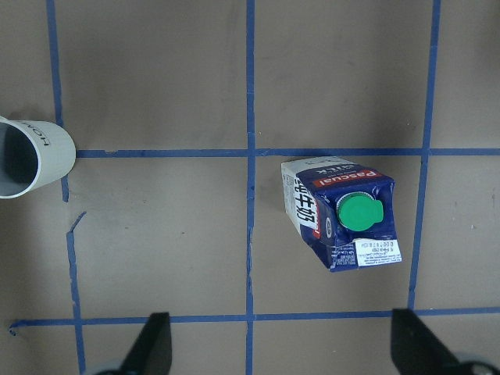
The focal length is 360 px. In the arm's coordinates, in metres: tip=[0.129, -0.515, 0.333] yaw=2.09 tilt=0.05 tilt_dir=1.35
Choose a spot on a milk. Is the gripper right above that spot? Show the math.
Milk: at (344, 215)
Going straight down, the gripper lands at: (251, 198)
Gap right in the picture ≈ 0.071 m
Gap up in the picture ≈ 0.015 m (as if seen from straight overhead; perspective puts the point's pixel below the landing spot)
Picture right, in the arm's axes = (cos(yaw), sin(yaw)) = (cos(2.09), sin(2.09)) = (-0.496, 0.868)
Picture up, in the arm's axes = (-sin(yaw), cos(yaw)) = (-0.868, -0.496)
Move = gap right × picture right + gap up × picture up = 0.071 × (-0.496, 0.868) + 0.015 × (-0.868, -0.496) = (-0.048, 0.054) m
Goal = tip + move = (0.129, -0.515) + (-0.048, 0.054) = (0.081, -0.461) m
Distance to move = √((-0.048)² + 0.054²) = 0.072 m
Lined up (within 0.02 m)? 0.072 ≥ 0.02, so no
